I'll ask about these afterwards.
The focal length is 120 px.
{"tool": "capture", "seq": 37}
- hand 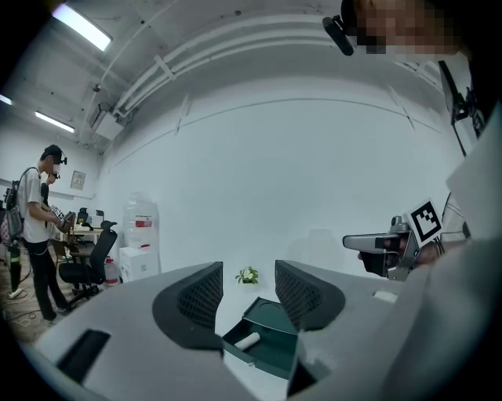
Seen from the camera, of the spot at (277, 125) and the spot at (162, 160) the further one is the spot at (162, 160).
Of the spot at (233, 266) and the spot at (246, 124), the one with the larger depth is the spot at (246, 124).
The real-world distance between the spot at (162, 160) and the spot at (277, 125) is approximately 1.251 meters.
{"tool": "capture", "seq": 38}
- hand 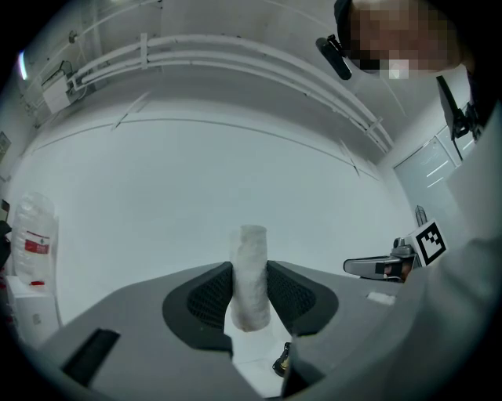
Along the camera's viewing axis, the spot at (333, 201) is 0.764 meters out.
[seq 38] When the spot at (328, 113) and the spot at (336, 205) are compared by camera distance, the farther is the spot at (328, 113).
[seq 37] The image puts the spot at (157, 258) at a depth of 0.913 meters.
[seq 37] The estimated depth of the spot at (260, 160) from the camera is 0.799 meters.
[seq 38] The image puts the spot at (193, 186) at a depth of 0.557 meters.
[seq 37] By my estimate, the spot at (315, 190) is 0.667 meters from the camera.
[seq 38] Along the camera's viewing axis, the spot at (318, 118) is 1.515 meters out.
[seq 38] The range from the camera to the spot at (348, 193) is 0.867 meters.
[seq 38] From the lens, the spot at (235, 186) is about 0.616 meters away.
